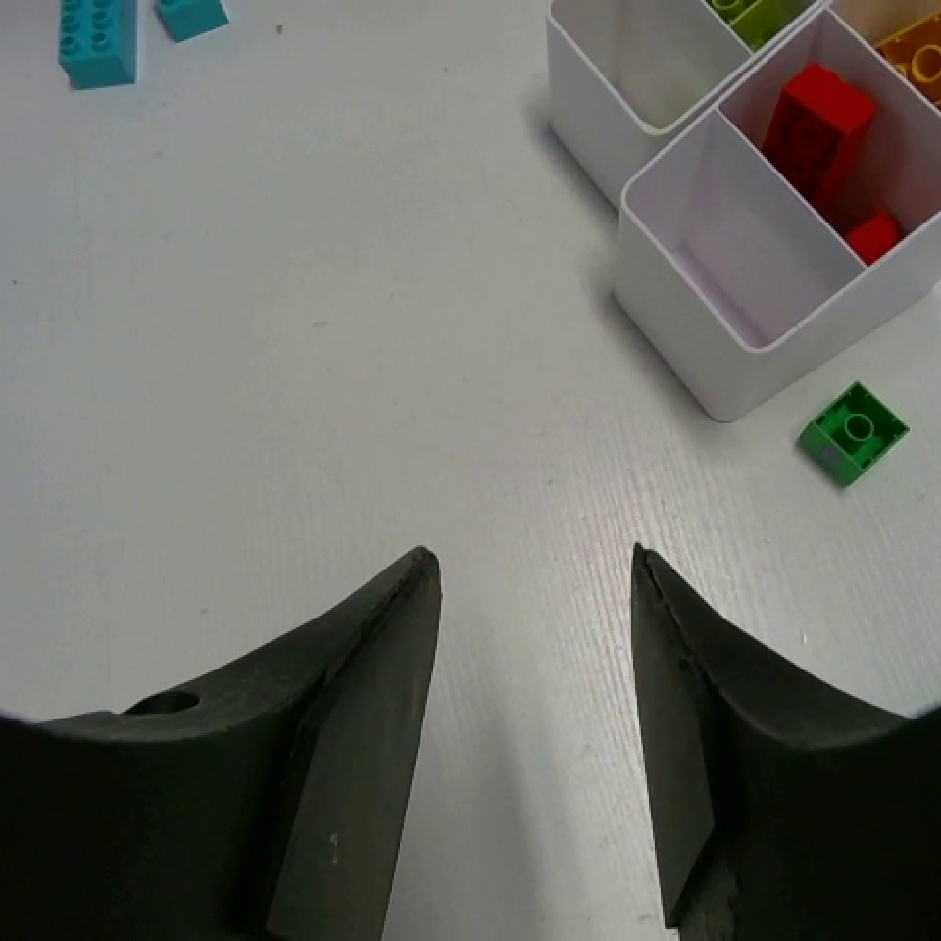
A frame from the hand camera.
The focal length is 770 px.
Which way should the camera pan to bring the white container at pixel (738, 283) to the middle of the frame: left or right? Answer: right
Which direction of camera yaw, left or right, would bring the white container at pixel (738, 283) closer to the middle of the image? Answer: right
